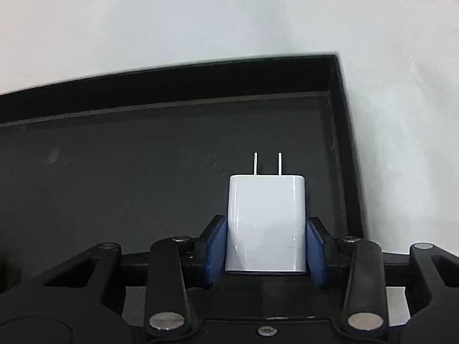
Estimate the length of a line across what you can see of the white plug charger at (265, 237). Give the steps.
Physical size ≈ 3.8 cm
Edge pixels: (265, 272), (267, 175)
Size in pixels = √((267 - 265)² + (272 - 175)²) = 97 px
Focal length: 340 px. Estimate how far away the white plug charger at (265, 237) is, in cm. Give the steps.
Depth = focal length · physical size / size in pixels = 340 · 3.8 / 97 = 13.3 cm
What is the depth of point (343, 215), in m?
0.17
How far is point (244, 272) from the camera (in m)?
0.12
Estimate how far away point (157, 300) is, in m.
0.06
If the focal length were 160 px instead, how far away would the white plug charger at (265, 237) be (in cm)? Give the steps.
Depth = focal length · physical size / size in pixels = 160 · 3.8 / 97 = 6.3 cm
